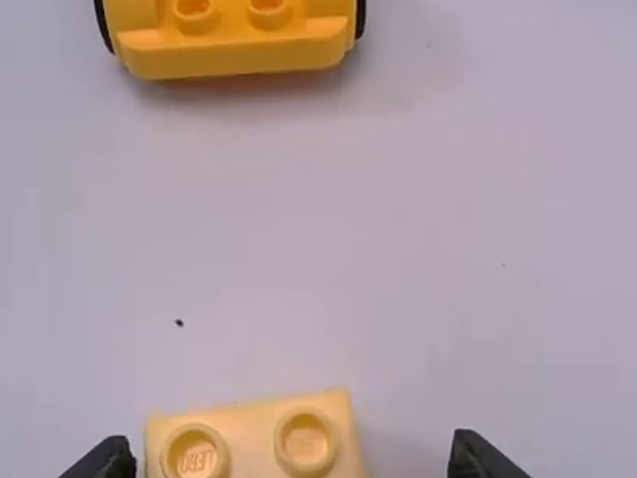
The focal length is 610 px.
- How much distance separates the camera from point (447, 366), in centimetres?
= 11.8
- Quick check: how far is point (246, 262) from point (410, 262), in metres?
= 0.034
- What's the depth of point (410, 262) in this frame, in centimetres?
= 12.9
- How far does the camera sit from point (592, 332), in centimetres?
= 12.2
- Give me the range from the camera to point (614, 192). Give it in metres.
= 0.138
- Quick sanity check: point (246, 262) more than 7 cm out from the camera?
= yes
